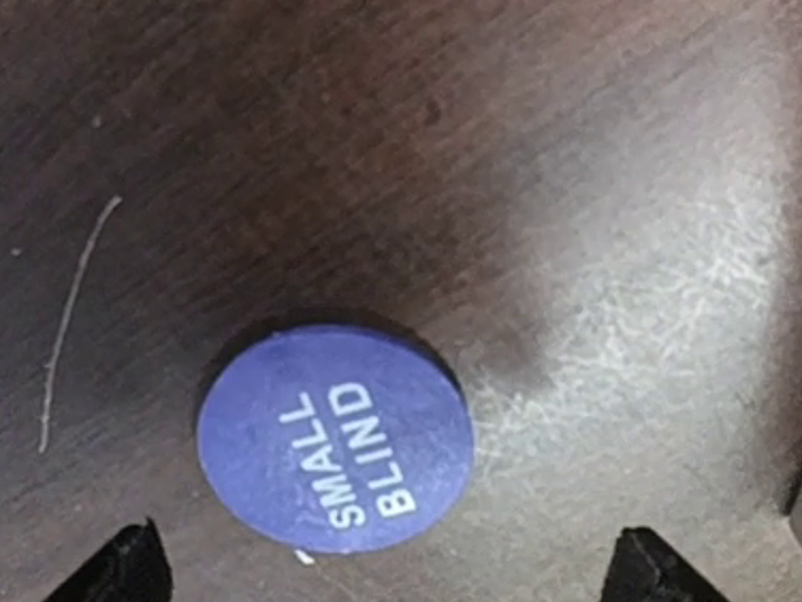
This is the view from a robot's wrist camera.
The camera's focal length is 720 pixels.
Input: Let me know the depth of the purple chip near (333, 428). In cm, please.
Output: 11.3 cm.
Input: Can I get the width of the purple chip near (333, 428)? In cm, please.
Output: 4.6 cm.
